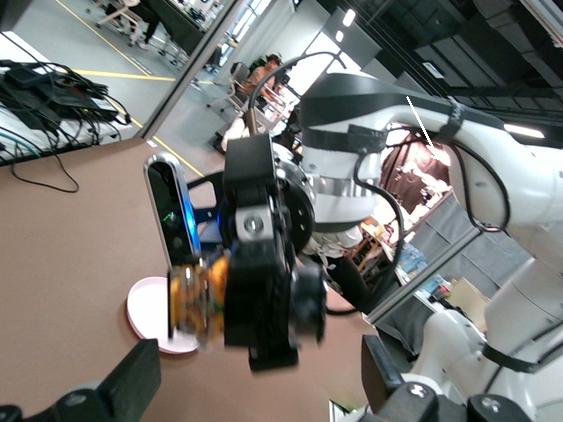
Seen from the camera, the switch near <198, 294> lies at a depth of 21.8 centimeters.
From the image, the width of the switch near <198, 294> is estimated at 3.7 centimeters.
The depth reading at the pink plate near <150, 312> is 68.4 centimeters.
